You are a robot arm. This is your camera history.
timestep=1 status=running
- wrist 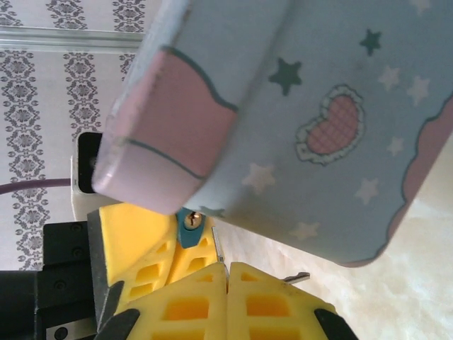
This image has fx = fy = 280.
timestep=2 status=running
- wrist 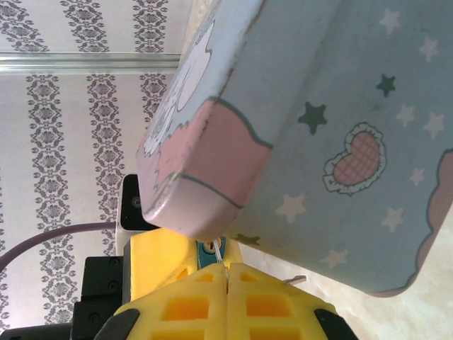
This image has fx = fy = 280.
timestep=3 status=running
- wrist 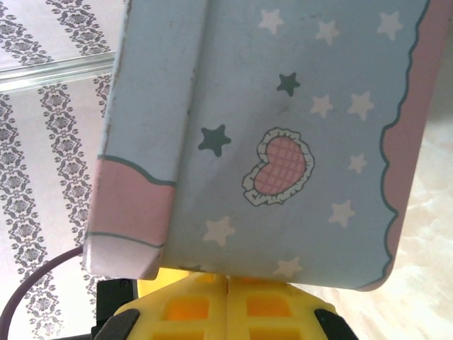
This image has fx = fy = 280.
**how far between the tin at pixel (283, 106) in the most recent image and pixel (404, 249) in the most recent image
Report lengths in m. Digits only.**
0.116

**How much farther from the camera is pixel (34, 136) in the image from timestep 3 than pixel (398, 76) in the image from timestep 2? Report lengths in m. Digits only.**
0.611

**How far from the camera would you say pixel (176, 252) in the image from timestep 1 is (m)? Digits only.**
0.119

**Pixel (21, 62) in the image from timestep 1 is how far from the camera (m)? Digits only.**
0.661

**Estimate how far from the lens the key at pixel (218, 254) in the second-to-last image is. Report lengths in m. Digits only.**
0.112

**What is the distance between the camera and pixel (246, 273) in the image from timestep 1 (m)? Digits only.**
0.082

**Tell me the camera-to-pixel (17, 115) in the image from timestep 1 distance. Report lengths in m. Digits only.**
0.648

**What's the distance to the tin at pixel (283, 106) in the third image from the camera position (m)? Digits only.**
0.062

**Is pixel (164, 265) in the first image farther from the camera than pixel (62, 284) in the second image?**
No.

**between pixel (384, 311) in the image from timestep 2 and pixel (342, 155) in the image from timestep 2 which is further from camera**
pixel (384, 311) in the image from timestep 2

